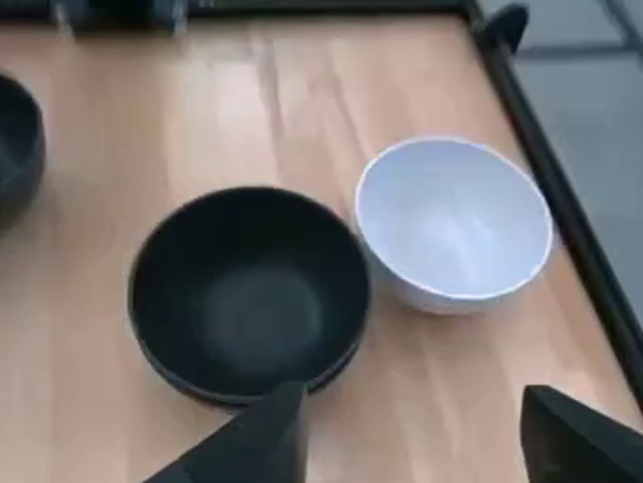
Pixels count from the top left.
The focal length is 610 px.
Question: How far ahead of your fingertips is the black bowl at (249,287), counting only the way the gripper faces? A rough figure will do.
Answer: approximately 0.32 meters

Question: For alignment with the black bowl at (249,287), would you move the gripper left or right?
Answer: left

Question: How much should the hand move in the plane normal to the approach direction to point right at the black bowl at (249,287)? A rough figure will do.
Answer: 0.09 meters left, 0.08 meters down

